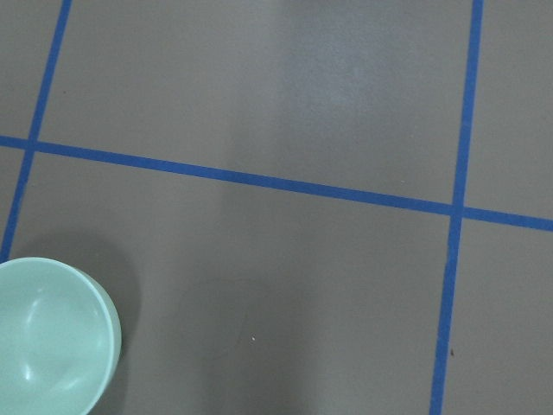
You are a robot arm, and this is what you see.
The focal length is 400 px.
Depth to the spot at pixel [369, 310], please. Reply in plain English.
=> From the lens, the spot at pixel [369, 310] is about 345 millimeters away.
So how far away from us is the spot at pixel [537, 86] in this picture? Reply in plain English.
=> The spot at pixel [537, 86] appears at a camera distance of 360 millimeters.
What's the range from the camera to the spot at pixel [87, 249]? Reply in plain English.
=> The spot at pixel [87, 249] sits 368 millimeters from the camera.
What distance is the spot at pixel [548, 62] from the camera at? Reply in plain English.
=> The spot at pixel [548, 62] is at a depth of 362 millimeters.
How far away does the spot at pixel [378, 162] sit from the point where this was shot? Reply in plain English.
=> From where the picture was taken, the spot at pixel [378, 162] is about 361 millimeters away.
